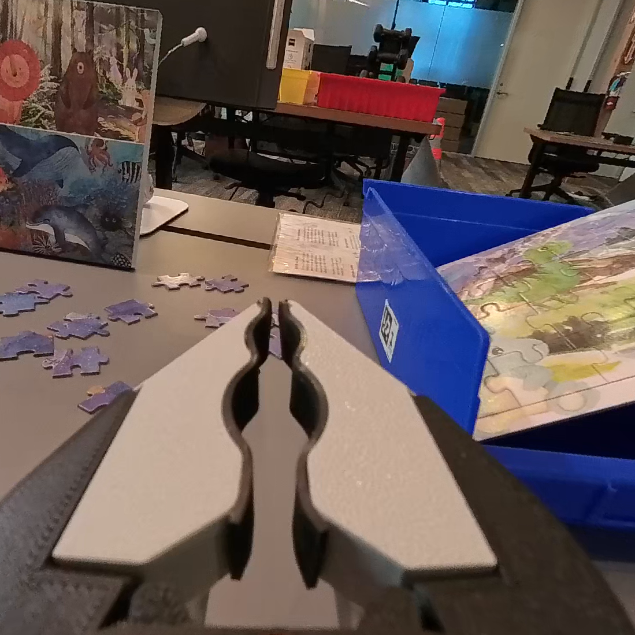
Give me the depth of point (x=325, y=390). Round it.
Around 4 in.
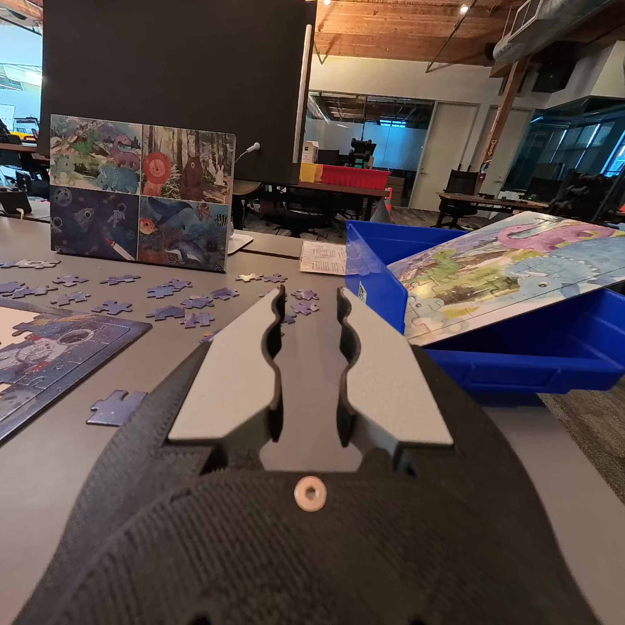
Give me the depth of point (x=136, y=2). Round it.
Around 17 in.
